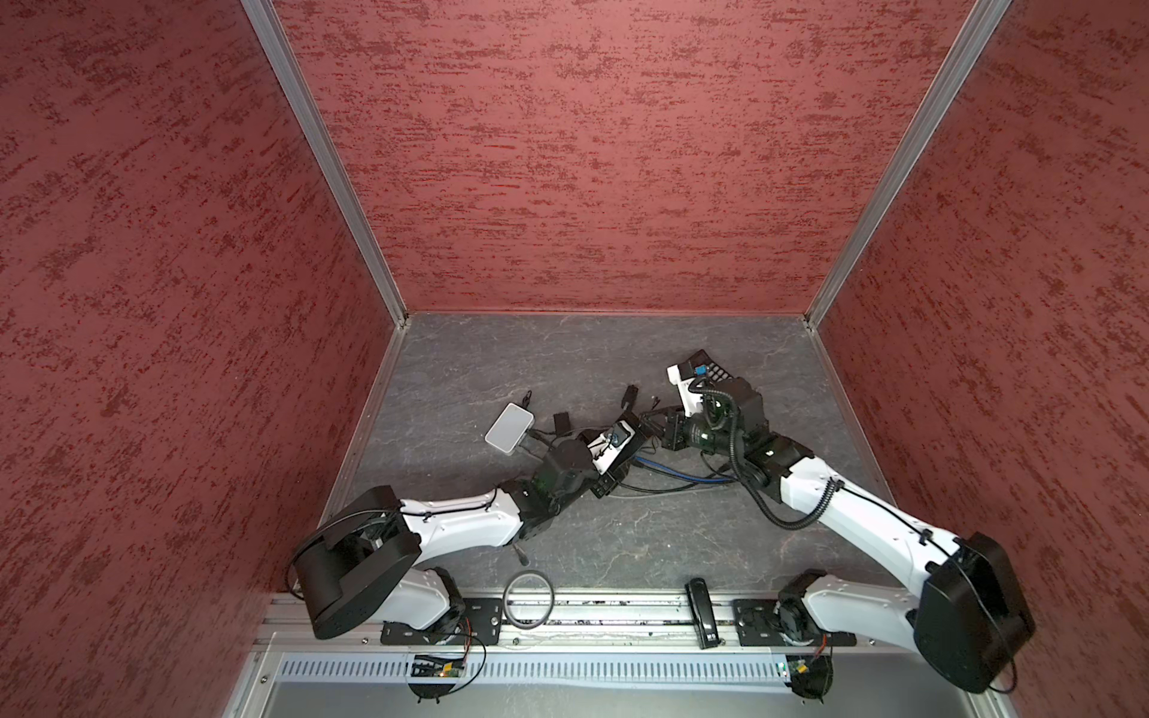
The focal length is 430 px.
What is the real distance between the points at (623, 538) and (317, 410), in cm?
67.9
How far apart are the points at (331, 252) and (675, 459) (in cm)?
88.8
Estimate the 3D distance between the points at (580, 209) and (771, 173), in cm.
42.7
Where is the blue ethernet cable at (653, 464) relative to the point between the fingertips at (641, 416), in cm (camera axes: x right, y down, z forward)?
4.3, 12.7, 14.9
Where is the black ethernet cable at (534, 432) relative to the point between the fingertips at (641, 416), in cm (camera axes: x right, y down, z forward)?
-22.0, 6.2, 18.2
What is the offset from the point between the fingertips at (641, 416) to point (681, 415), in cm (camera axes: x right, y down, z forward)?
5.3, -1.4, -9.2
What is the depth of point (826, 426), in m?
1.02
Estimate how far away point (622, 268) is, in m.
1.15
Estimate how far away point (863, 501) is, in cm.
50.7
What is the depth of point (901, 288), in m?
0.94
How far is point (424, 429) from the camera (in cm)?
100.0
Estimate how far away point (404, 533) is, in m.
0.45
